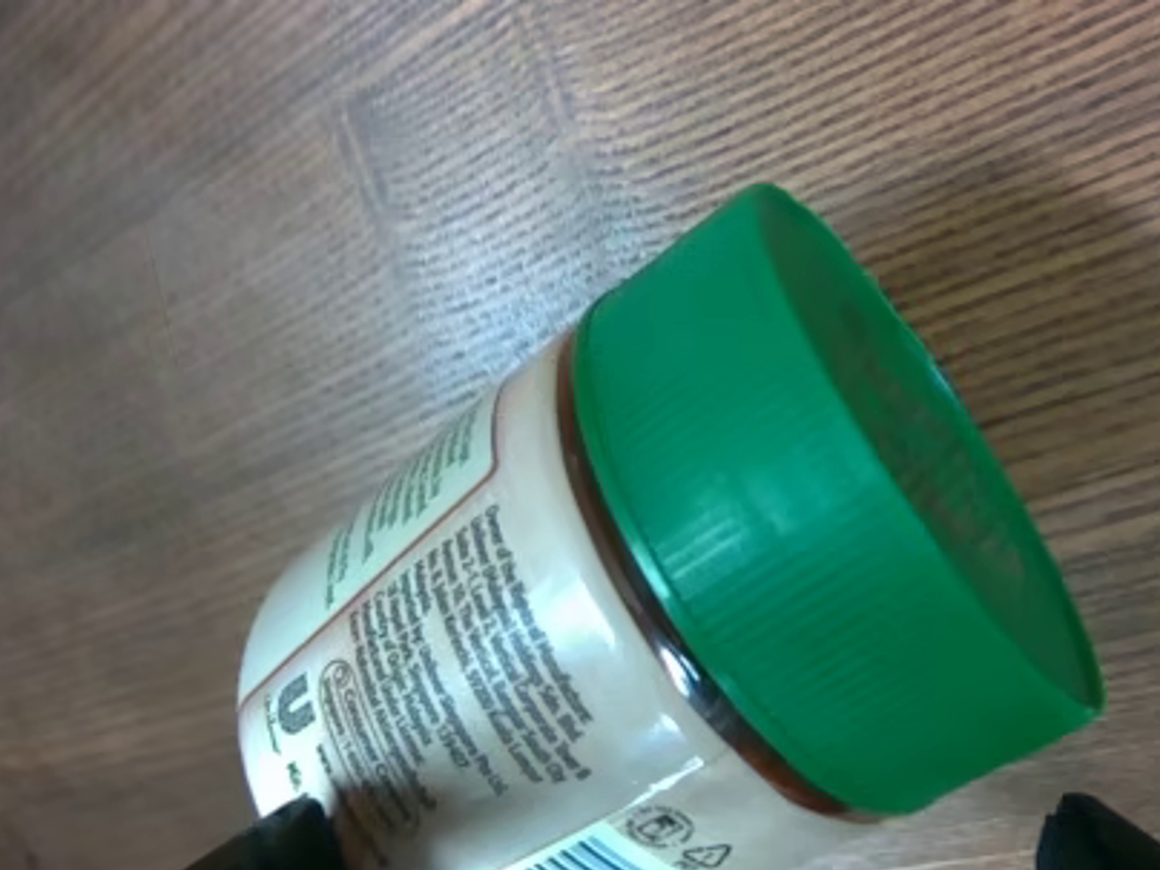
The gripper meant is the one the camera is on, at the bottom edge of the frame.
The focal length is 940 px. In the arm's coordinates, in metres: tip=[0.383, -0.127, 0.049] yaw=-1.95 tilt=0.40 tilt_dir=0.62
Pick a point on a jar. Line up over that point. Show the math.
Jar: pixel (679, 627)
Going straight down, the gripper lands at: (687, 849)
Gap right in the picture ≈ 0.004 m
Gap up in the picture ≈ 0.028 m
Picture right, in the arm's axes = (cos(yaw), sin(yaw)) = (cos(-1.95), sin(-1.95)) = (-0.370, -0.929)
Picture up, in the arm's axes = (-sin(yaw), cos(yaw)) = (0.929, -0.370)
Move = gap right × picture right + gap up × picture up = 0.004 × (-0.370, -0.929) + 0.028 × (0.929, -0.370) = (0.025, -0.014) m
Target = tip + move = (0.383, -0.127) + (0.025, -0.014) = (0.408, -0.141) m
Distance to move = √(0.025² + (-0.014)²) = 0.029 m
Lined up before the move (within 0.02 m)? 0.029 ≥ 0.02, so no
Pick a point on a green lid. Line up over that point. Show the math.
Green lid: pixel (814, 503)
Going straight down, the gripper lands at: (687, 849)
Gap right in the picture ≈ 0.014 m
Gap up in the picture ≈ 0.040 m
Picture right, in the arm's axes = (cos(yaw), sin(yaw)) = (cos(-1.95), sin(-1.95)) = (-0.370, -0.929)
Picture up, in the arm's axes = (-sin(yaw), cos(yaw)) = (0.929, -0.370)
Move = gap right × picture right + gap up × picture up = 0.014 × (-0.370, -0.929) + 0.040 × (0.929, -0.370) = (0.032, -0.028) m
Target = tip + move = (0.383, -0.127) + (0.032, -0.028) = (0.415, -0.155) m
Distance to move = √(0.032² + (-0.028)²) = 0.043 m
Lined up before the move (within 0.02 m)? 0.043 ≥ 0.02, so no
